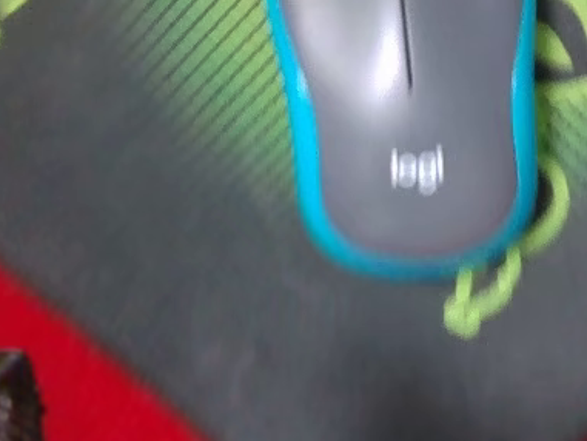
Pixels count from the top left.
How far off is point (492, 412) from whoever took this picture?
251 mm
Does point (205, 438) lie beyond 400 mm of the camera?
no
Estimate depth: point (214, 377).
253 mm
From where this photo was taken, how far away is point (446, 228)?
202 mm
